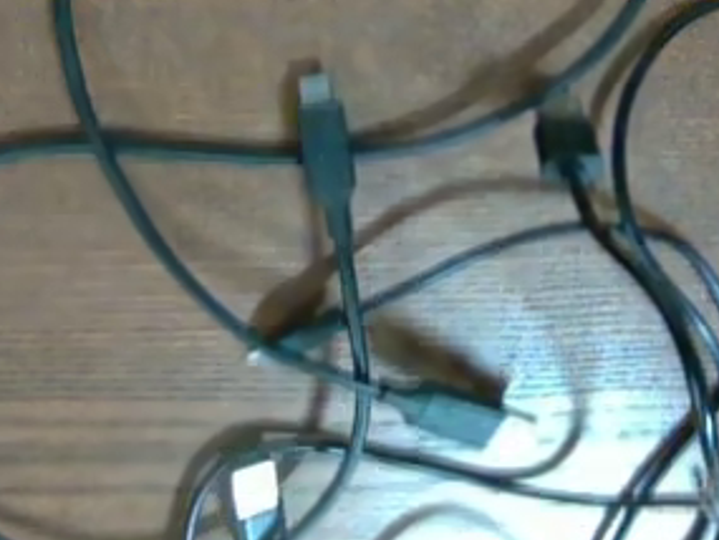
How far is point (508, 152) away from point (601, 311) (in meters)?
0.055

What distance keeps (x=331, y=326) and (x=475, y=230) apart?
47mm

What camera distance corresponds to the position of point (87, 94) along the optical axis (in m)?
0.198

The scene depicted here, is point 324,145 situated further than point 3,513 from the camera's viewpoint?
No

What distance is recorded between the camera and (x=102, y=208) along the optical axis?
0.681 ft

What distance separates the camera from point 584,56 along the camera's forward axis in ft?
0.685

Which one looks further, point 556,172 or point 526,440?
point 526,440

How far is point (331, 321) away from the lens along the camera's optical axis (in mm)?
224

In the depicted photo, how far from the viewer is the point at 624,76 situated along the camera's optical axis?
0.219 m

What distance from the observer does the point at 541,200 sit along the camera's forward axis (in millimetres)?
226

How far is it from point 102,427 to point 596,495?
14.8cm

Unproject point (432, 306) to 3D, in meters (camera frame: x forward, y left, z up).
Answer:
(0.230, -0.020, -0.010)

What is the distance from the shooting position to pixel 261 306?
0.222m

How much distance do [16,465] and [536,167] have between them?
163 mm

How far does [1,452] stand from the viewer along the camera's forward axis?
0.222m

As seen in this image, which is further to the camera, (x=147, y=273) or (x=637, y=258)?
(x=637, y=258)

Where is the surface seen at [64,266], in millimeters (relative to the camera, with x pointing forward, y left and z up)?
(210, 77, 1)
